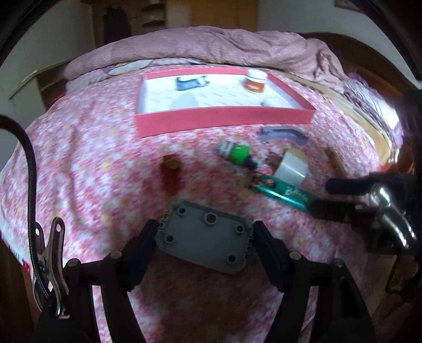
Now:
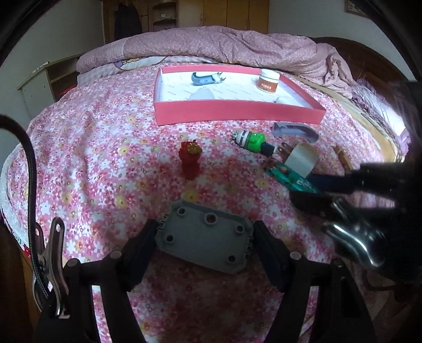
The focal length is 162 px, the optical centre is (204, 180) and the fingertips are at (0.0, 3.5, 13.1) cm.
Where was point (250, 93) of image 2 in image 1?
[236, 95]
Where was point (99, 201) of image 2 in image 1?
[86, 220]
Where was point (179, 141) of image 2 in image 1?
[161, 153]
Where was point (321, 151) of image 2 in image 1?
[311, 154]
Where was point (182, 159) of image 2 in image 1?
[163, 175]
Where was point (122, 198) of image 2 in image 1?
[107, 215]
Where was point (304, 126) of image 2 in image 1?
[292, 129]
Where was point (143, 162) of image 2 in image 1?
[126, 178]
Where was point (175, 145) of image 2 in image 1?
[157, 158]
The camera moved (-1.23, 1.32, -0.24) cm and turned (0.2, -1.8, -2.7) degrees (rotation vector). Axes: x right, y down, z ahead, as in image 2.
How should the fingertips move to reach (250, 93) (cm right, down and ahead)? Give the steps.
Match in image 1: (236, 95)
Lens distortion: too large to triangulate
Estimated depth ≈ 26.1 cm
Right of the camera ≈ 8.7 cm
Down from the camera ≈ -16.1 cm
Offset = (right, down, depth) - fingertips = (8.7, -16.1, 26.1) - (0.0, 3.5, 13.1) = (8.7, -19.6, 13.0) cm
Between the fingers? no
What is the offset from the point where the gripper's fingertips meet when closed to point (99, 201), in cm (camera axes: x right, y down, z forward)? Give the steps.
Match in image 1: (86, 220)
Lens distortion: too large to triangulate
Estimated depth ≈ 12.9 cm
Right of the camera ≈ -9.9 cm
Down from the camera ≈ 2.0 cm
Offset = (right, down, depth) - fingertips = (-9.9, 2.0, 12.9) - (0.0, 3.5, 13.1) = (-9.9, -1.5, -0.2) cm
Between the fingers? no
